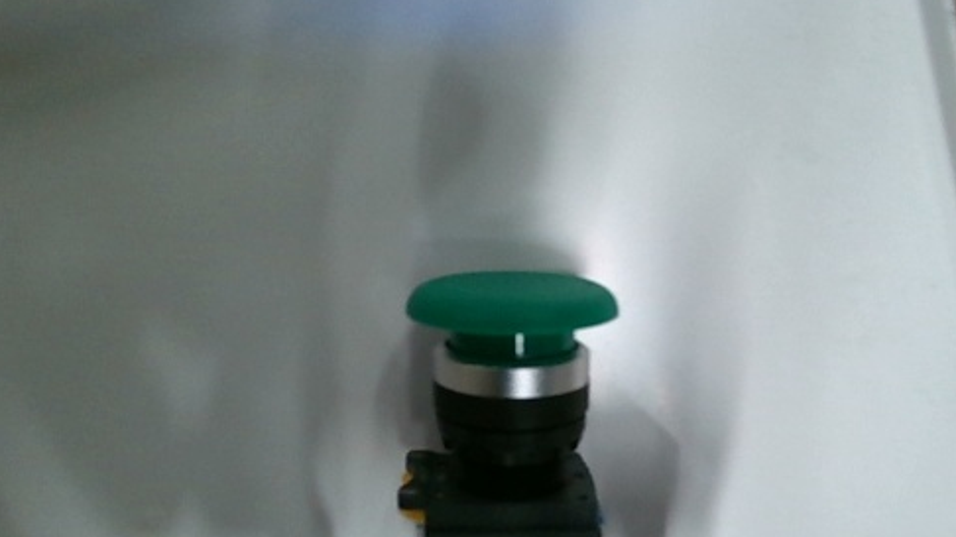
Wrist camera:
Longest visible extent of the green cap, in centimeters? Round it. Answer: 4 centimeters.
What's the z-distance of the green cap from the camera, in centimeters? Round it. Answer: 14 centimeters.
